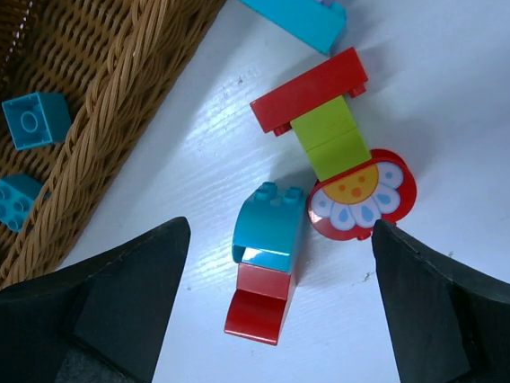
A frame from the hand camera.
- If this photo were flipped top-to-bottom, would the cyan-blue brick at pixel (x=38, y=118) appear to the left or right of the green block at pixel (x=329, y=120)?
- left
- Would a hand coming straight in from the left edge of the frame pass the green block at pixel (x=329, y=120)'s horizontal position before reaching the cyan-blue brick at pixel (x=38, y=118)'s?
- no
